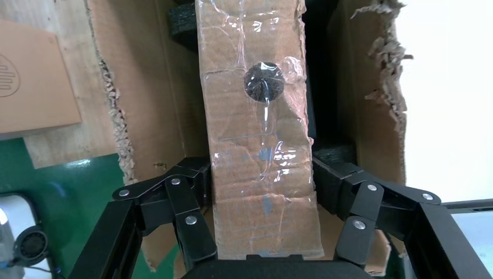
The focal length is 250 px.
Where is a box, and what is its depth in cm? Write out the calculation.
Pixel: (38, 106)
Opposite edges: (40, 30), (40, 131)
Size in pixels = 131 - 30 = 101 px
True size ≈ 40.0 cm
Depth = focal length × true size / size in pixels = 250 × 40.0 / 101 = 99.0 cm
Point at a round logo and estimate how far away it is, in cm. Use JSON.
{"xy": [6, 91], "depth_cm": 85.6}
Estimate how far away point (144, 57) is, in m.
0.348
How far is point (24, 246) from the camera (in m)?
1.436
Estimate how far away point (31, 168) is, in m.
1.409
